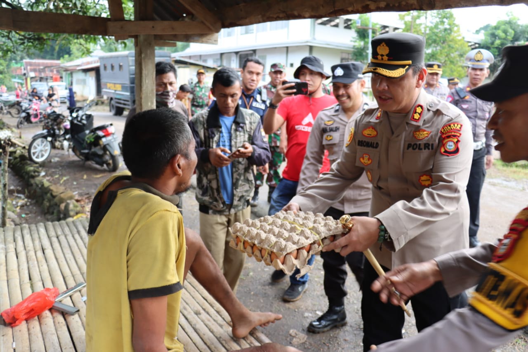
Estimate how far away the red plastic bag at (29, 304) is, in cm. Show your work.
Edge pixels: (0, 323), (58, 289)
Physical span ≈ 44.0 cm
Apparent span = √((58 − 0)² + (323 − 289)²) = 67 px
Focal length ≈ 400 px
Distance from the camera = focal length × physical span / apparent span = 400 × 44.0 / 67 = 262.7 cm
